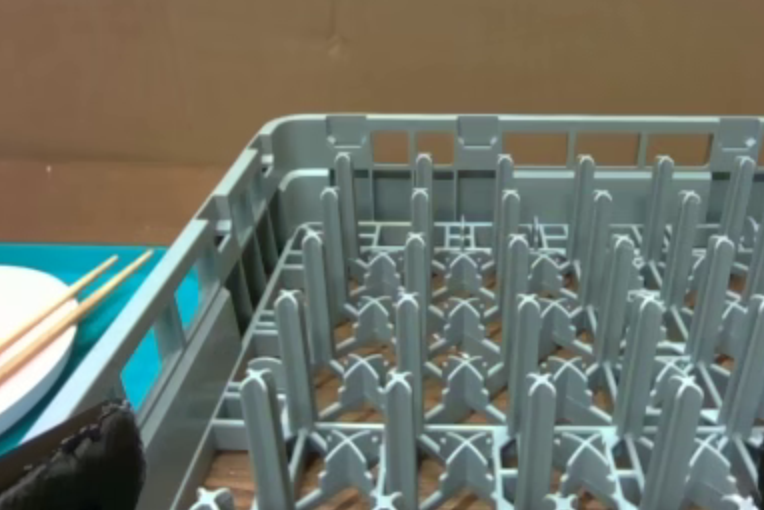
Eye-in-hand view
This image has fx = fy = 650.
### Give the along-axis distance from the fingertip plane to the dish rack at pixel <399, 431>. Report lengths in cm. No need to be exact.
11 centimetres

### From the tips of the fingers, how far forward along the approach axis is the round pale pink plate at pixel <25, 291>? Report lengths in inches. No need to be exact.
10 inches

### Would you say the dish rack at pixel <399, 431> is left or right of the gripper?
left

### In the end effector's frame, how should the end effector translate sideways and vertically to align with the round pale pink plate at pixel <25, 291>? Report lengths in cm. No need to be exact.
26 centimetres to the left, 14 centimetres down

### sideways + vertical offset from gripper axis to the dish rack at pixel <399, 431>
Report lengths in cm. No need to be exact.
2 centimetres to the left, 11 centimetres down

